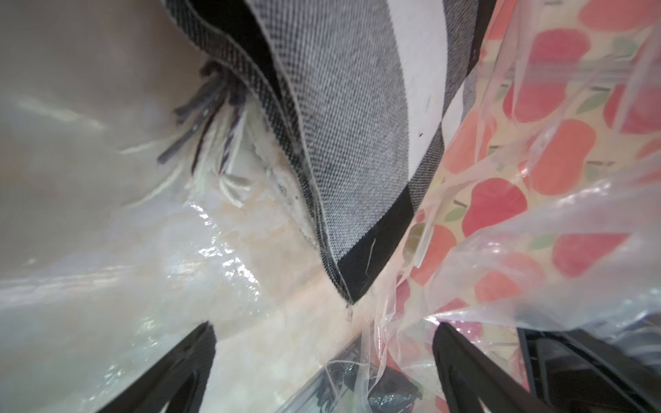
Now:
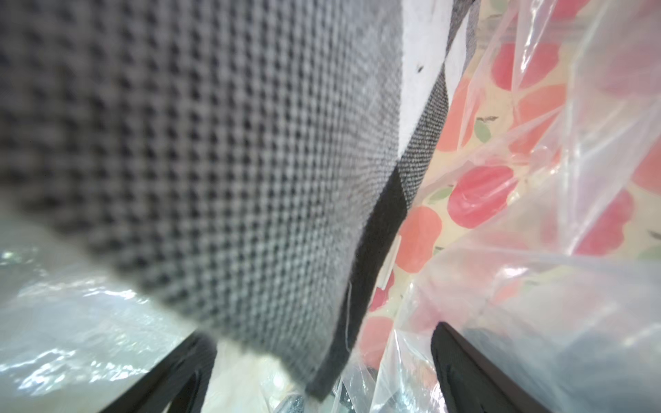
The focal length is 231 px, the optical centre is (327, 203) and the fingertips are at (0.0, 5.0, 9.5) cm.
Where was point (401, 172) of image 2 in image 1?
[410, 188]
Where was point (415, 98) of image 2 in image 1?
[418, 149]
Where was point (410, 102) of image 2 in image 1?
[415, 151]
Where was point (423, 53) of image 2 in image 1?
[420, 128]
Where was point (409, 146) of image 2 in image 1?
[415, 174]
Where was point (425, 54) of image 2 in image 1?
[424, 126]
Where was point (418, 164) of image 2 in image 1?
[420, 184]
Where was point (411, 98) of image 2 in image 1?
[416, 150]
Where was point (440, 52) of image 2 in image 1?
[437, 118]
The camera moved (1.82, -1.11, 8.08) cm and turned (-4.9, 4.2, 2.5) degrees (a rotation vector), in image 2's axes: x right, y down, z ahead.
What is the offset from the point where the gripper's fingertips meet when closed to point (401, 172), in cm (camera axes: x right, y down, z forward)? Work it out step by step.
In image 1: (410, 188)
Lens distortion: small
Corrected for the turn = (410, 188) rotated by (4.9, -4.2, -2.5) degrees = (391, 165)
Shift in x = 391 - 401 = -10 px
Pixels from centre = 391 - 327 = 64 px
Depth = (focal length × move right - pixels from centre × move ahead) / shift = (231 × 1.82 - 64 × 8.08) / (-10) = (420.42 - 517.12) / (-10) = -96.7 / (-10) = 9.7 cm
Right of the camera = (x - centre x) × depth / focal length = (401 - 327) × 9.7 / 231 = 3.1 cm
Down from the camera = (y - centre y) × depth / focal length = (172 - 203) × 9.7 / 231 = -1.3 cm
From the fingertips = (right, down, depth) - fingertips = (3.1, -1.3, 9.7) - (0.0, 5.0, 9.5) = (3.1, -6.3, 0.2) cm
Between the fingers? no
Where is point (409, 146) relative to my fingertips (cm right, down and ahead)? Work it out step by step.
In image 1: (415, 174)
Lens distortion: small
Corrected for the turn = (415, 174) rotated by (4.9, -4.2, -2.5) degrees = (396, 151)
Shift in x = 396 - 409 = -13 px
Pixels from centre = 396 - 327 = 69 px
Depth = (focal length × move right - pixels from centre × move ahead) / shift = (231 × 1.82 - 69 × 8.08) / (-13) = (420.42 - 557.52) / (-13) = -137.1 / (-13) = 10.5 cm
Right of the camera ≈ 3.8 cm
Down from the camera ≈ -2.4 cm
From the fingertips = (right, down, depth) - fingertips = (3.8, -2.4, 10.5) - (0.0, 5.0, 9.5) = (3.8, -7.4, 1.0) cm
Between the fingers? no
